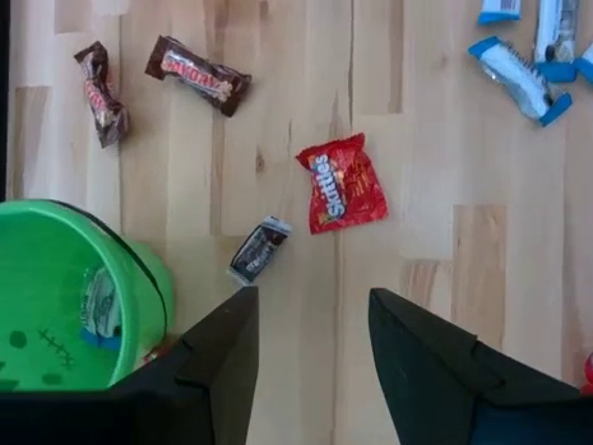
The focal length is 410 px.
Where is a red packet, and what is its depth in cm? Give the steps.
Pixel: (348, 203)
Edge pixels: (330, 143), (350, 225)
Size in the image = √((350 − 330)² + (225 − 143)²) = 84 px
Real size ≈ 7.3 cm
Distance from the camera = focal length × real size / size in the image = 410 × 7.3 / 84 = 35.6 cm
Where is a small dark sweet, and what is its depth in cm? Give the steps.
Pixel: (216, 80)
Edge pixels: (152, 52), (243, 98)
Size in the image = √((243 − 152)² + (98 − 52)²) = 102 px
Real size ≈ 9.6 cm
Distance from the camera = focal length × real size / size in the image = 410 × 9.6 / 102 = 38.6 cm
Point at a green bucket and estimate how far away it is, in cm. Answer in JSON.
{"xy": [17, 259], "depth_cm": 33.9}
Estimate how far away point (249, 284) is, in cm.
38.5
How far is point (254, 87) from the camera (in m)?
0.386
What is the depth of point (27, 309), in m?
0.362
